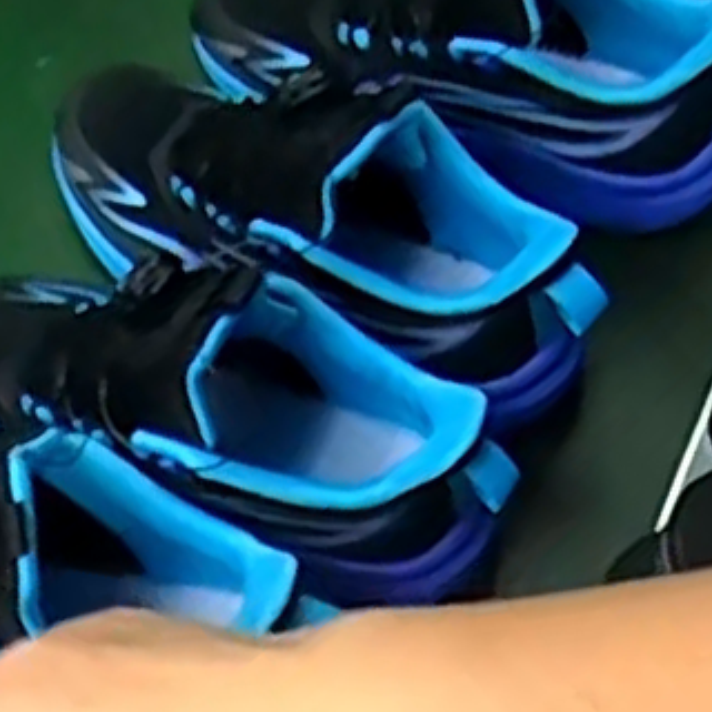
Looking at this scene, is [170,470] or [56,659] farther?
[170,470]

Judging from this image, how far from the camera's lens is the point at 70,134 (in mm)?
589

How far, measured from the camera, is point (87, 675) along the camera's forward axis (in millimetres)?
289

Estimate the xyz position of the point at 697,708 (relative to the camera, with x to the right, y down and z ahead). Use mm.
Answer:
(64, 66, 261)

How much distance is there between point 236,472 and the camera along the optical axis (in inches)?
17.73

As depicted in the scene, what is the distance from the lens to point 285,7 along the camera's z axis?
23.66 inches

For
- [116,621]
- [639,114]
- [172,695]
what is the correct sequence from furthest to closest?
[639,114] → [116,621] → [172,695]

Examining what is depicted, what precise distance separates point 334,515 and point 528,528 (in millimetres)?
140

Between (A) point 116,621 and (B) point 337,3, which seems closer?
(A) point 116,621

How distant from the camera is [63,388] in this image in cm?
49.0

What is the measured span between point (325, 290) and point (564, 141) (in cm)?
13.1

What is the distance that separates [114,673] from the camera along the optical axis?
29.0 centimetres

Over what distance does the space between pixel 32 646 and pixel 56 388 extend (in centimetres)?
20.0

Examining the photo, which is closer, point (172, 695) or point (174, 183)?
point (172, 695)

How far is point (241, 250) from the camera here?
52.2cm

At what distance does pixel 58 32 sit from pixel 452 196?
247 millimetres

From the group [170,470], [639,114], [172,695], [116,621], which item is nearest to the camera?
[172,695]

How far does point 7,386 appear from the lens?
0.507 metres

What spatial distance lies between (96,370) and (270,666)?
0.206 m

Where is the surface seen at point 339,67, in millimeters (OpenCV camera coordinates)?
(-7, -121, 578)

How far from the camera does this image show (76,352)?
0.488 metres

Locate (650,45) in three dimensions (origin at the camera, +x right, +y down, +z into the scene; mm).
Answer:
(127, -134, 596)

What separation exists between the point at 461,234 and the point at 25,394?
0.186 meters
